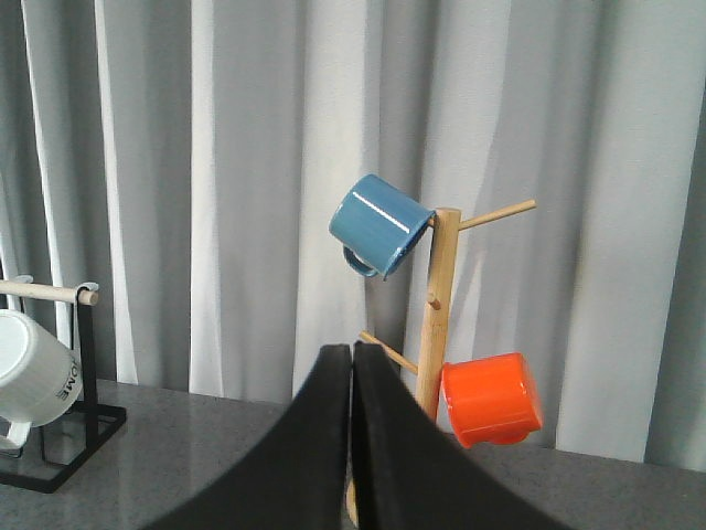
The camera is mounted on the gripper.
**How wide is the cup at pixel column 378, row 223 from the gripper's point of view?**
Looks like 7.1 cm.

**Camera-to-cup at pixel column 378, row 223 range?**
I'd estimate 44.2 cm.

